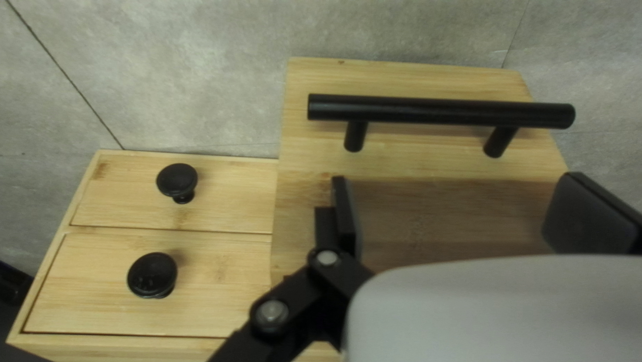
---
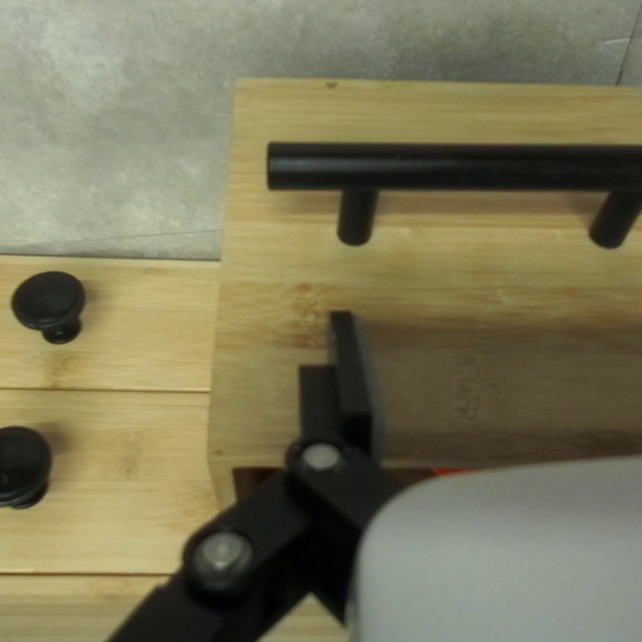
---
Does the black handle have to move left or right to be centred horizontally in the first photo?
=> Right
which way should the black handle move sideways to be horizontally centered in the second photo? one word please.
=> Right
